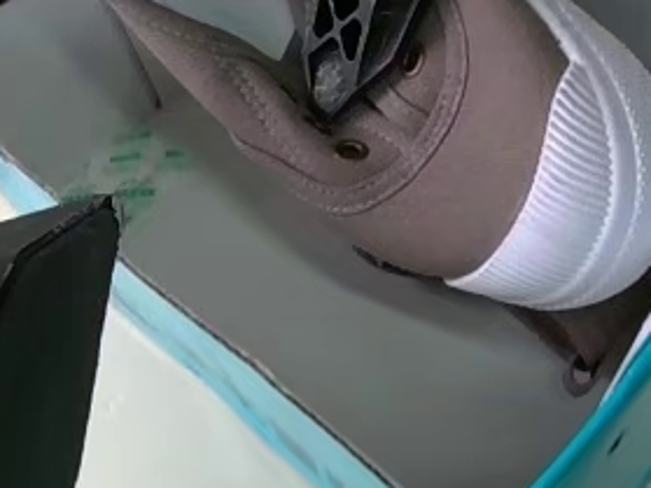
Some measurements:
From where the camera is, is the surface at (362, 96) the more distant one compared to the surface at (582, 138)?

Yes.

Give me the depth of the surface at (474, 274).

The camera sees the surface at (474, 274) at a depth of 21.3 cm.

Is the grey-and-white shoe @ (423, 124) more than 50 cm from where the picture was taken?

No.

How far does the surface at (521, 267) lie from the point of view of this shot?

The depth at the surface at (521, 267) is 20.7 cm.

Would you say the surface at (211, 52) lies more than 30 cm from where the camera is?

No.

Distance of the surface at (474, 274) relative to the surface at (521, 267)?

The 3D distance between the surface at (521, 267) and the surface at (474, 274) comes to 1.1 cm.

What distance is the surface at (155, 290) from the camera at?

Along the camera's viewing axis, the surface at (155, 290) is 21.2 cm out.

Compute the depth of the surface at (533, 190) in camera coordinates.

Along the camera's viewing axis, the surface at (533, 190) is 19.8 cm out.

